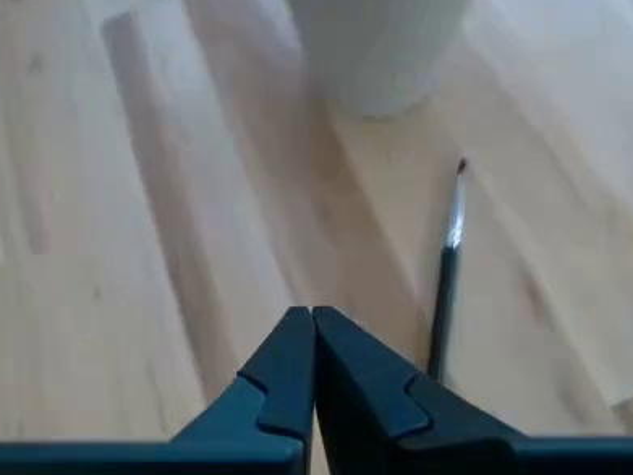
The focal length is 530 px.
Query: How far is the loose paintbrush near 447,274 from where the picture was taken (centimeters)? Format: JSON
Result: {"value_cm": 20.5}
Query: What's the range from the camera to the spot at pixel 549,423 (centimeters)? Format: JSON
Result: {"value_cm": 18.5}
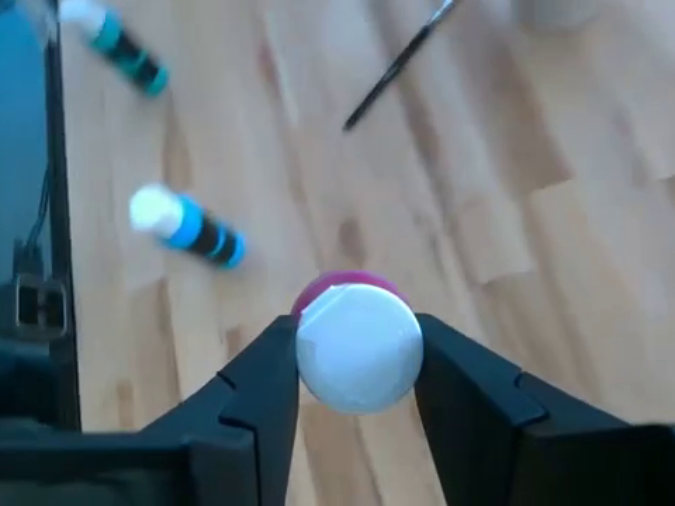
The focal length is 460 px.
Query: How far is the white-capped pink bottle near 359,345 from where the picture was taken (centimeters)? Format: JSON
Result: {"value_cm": 9.5}
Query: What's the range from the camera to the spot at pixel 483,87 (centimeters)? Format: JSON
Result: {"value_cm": 33.4}
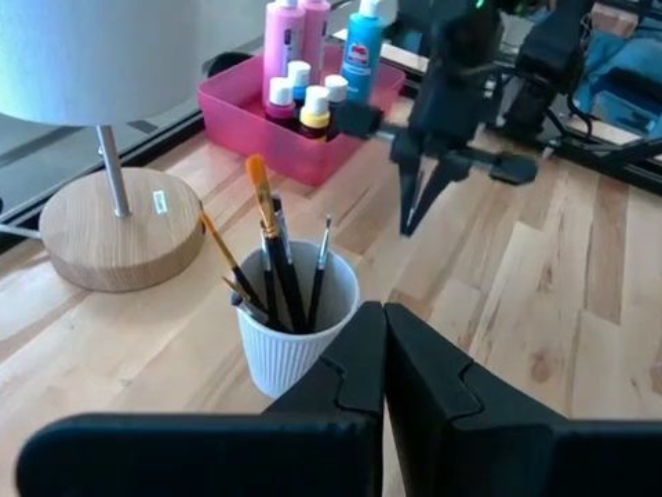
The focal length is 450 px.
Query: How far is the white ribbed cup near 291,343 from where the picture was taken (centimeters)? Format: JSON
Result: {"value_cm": 26.8}
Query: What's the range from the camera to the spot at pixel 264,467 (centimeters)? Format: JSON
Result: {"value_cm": 3.5}
